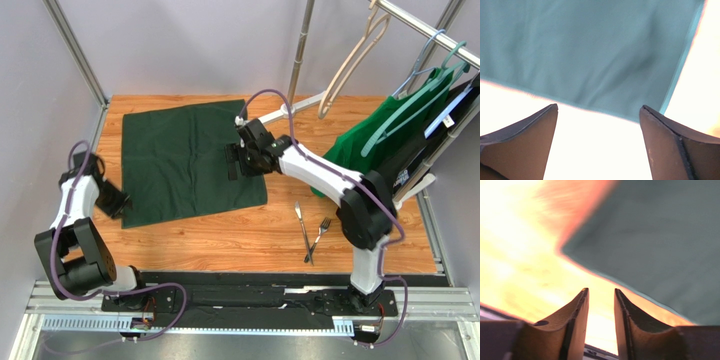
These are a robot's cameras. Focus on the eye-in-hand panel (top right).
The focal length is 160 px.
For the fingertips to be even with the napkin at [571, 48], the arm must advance 0.118 metres.
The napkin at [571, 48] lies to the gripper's left.
